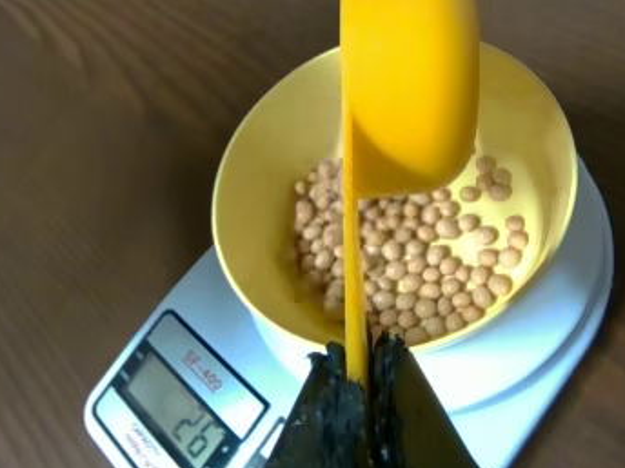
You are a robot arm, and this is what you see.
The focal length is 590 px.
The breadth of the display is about 0.019 m.
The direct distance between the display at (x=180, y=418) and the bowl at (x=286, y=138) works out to 0.121 m.
